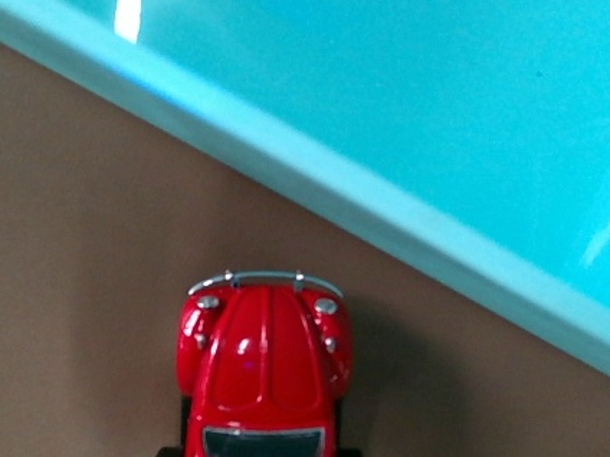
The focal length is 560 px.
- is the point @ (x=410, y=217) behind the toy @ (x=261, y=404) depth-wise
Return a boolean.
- true
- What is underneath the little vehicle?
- A plain brown surface
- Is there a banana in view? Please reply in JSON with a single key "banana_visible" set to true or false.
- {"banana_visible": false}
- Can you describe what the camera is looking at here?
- A shiny red toy car with a silver bumper sits on a plain brown surface, partly cut off by the bottom of the view. Above it, a glossy turquoise object with a raised, lighter edge runs diagonally across the upper right.
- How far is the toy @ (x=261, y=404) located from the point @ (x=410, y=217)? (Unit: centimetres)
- About 7 centimeters, straight-line.
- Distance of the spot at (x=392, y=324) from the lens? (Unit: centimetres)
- Somewhere near 16 centimeters.
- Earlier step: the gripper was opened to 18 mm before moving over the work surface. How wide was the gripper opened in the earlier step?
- The gripper was opened to 18 mm.
